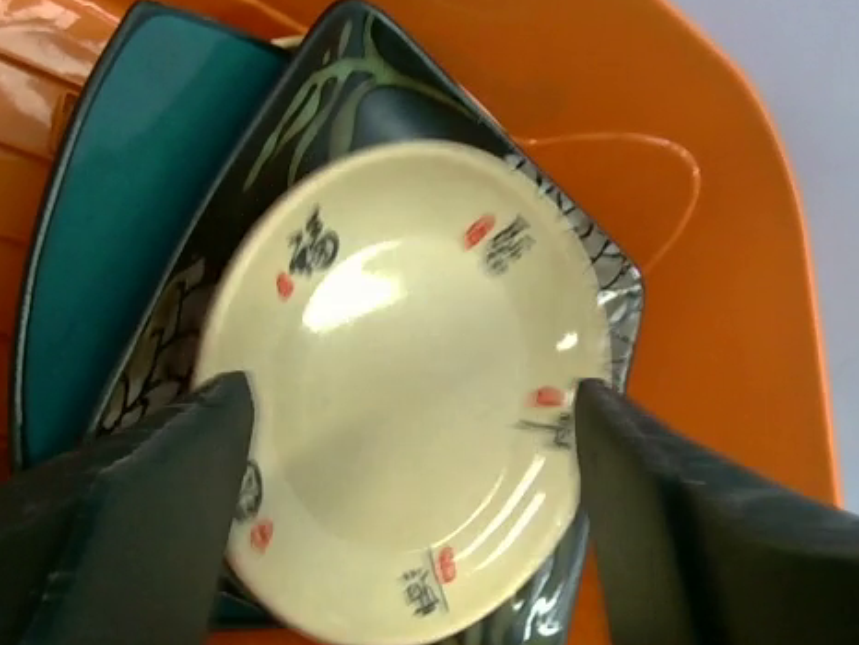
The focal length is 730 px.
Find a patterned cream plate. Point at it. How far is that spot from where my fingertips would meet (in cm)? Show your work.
Where the fingertips would meet: at (409, 392), depth: about 14.9 cm
Patterned cream plate: at (410, 317), depth: about 22.9 cm
Forward = object depth - fingertip depth = 22.9 - 14.9 = 8.0 cm
Right of the fingertips: about -0.3 cm
Down from the fingertips: about -1.5 cm
Distance = sqrt(forward^2 + right^2 + down^2) = sqrt(8.0^2 + (-0.3)^2 + (-1.5)^2) = 8.1 cm
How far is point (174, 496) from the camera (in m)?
0.108
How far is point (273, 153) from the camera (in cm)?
21.9
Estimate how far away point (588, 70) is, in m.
0.326
